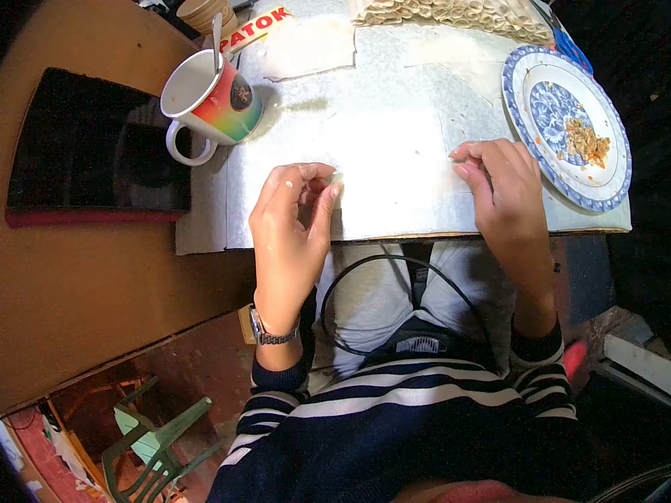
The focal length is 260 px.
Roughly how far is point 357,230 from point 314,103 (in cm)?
15.1

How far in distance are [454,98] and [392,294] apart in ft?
0.959

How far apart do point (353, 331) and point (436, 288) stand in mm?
163

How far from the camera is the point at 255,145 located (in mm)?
265

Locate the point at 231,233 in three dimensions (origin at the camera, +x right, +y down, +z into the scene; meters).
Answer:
(-0.116, -0.020, 0.271)

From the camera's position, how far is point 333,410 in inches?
9.08

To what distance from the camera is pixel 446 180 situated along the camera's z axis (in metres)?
0.228

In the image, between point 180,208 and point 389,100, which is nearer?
point 389,100

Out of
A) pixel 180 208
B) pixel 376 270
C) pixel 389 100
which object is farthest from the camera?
pixel 376 270

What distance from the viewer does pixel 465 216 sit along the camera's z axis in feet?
0.738

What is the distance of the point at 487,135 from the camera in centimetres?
21.7

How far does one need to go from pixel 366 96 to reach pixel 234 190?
17.9 cm

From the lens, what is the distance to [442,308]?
40.0cm

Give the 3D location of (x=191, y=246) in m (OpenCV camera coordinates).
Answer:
(-0.177, -0.007, 0.282)

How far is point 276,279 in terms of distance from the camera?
0.647ft

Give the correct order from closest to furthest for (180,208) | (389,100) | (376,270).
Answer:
(389,100), (180,208), (376,270)

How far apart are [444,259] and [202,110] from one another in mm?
402

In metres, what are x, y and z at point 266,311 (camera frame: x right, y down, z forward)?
(-0.060, 0.051, 0.212)

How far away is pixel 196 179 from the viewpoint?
0.280 metres

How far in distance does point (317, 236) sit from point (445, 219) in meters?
0.121

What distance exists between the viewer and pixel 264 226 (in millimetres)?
185
